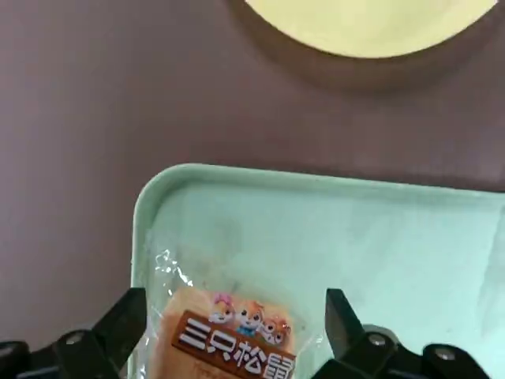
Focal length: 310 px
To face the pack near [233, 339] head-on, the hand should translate 0.1 centimetres left and 1.7 centimetres down.
